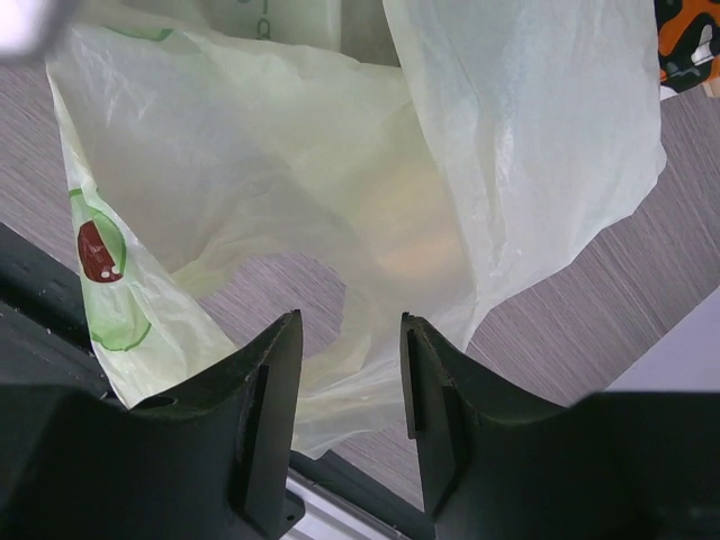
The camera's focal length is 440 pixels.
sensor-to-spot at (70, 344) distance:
30.1 centimetres
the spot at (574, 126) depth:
19.3 centimetres
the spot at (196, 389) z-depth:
8.0 centimetres
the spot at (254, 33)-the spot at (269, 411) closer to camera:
the spot at (269, 411)
